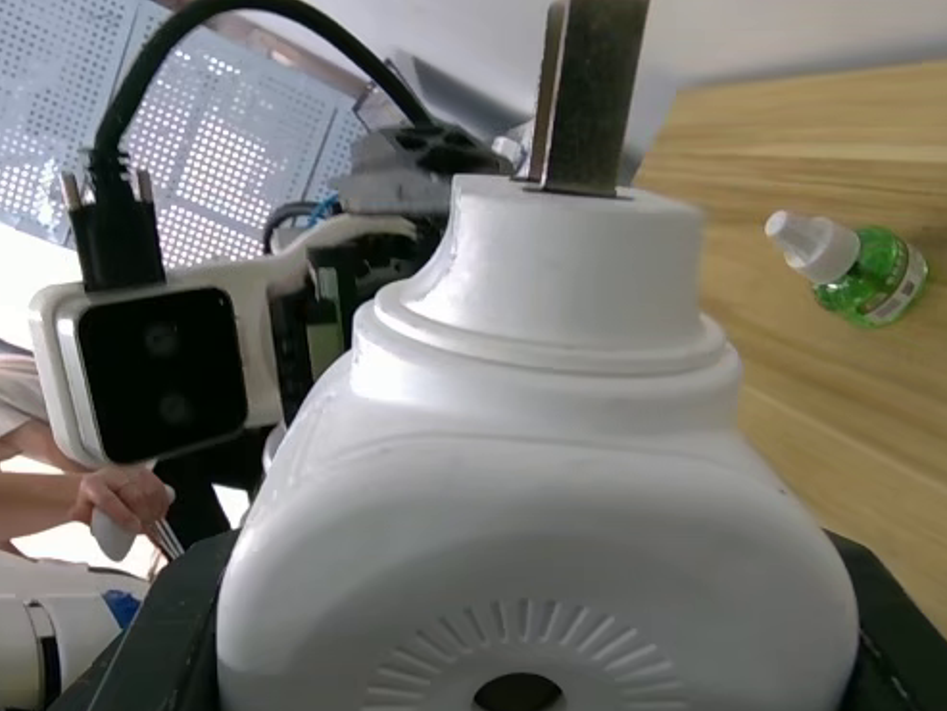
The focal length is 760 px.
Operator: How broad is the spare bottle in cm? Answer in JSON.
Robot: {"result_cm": 3.9}
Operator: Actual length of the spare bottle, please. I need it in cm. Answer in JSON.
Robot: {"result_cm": 7.8}
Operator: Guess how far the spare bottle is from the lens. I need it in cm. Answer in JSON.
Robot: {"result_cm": 35.2}
